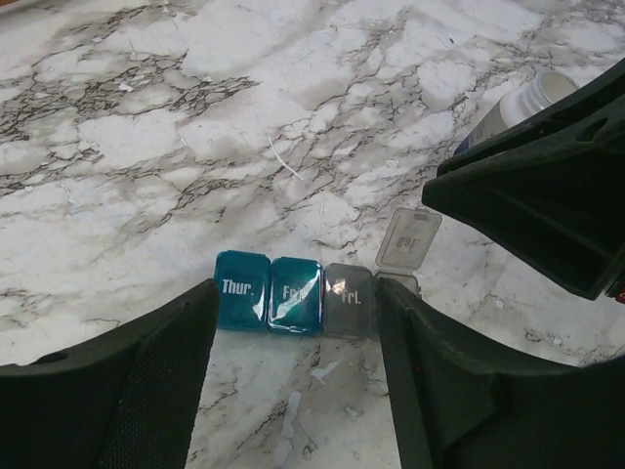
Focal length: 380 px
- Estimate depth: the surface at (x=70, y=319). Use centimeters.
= 18.8
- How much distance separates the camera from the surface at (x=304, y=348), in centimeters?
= 21.1
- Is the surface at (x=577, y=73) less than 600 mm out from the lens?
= Yes.
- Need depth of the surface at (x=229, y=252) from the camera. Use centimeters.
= 19.9
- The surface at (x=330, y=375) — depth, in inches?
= 8.2
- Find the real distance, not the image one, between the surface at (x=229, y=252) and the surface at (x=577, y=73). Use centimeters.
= 42.1
